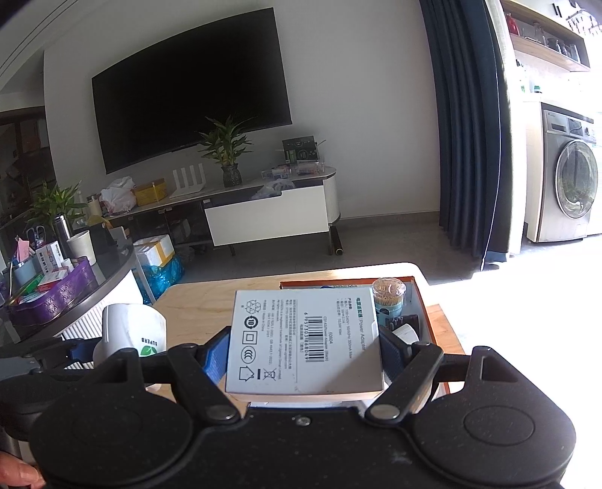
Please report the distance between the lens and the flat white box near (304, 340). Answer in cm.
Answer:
11.4 centimeters.
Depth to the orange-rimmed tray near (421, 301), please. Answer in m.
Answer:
0.375 meters.
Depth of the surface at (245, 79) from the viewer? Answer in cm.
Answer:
132.3 centimeters.
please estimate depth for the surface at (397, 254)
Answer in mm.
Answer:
1412 millimeters.
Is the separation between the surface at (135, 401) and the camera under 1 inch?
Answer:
No.
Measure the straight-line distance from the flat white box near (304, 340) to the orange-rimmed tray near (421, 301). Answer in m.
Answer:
0.311 meters.
